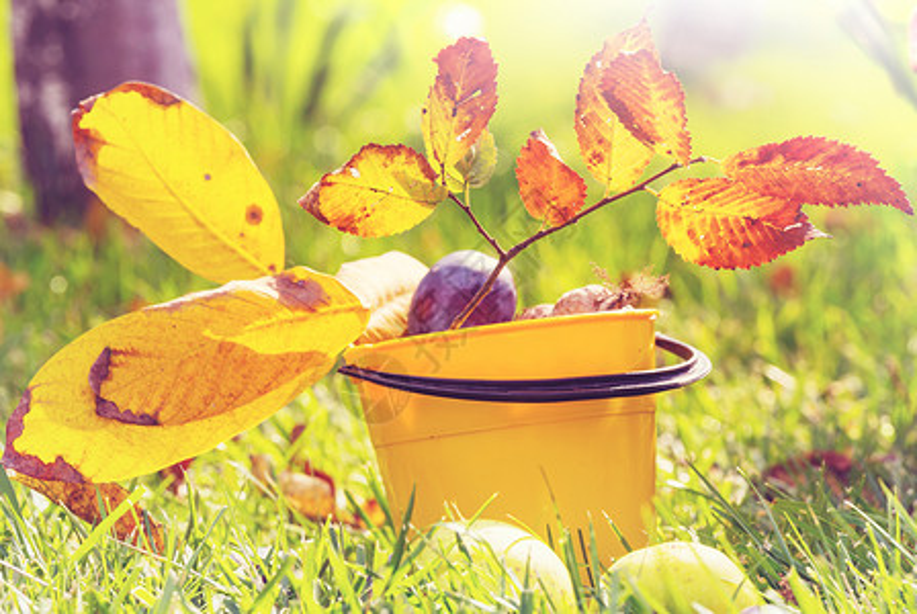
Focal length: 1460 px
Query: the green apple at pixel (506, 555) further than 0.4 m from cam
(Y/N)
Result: Y
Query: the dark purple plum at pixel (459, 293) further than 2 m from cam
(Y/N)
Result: N
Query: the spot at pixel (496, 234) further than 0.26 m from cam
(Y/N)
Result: Y
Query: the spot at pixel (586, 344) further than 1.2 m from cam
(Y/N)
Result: N
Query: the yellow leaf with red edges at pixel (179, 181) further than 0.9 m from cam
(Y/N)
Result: N
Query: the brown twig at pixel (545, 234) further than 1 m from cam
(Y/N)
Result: N
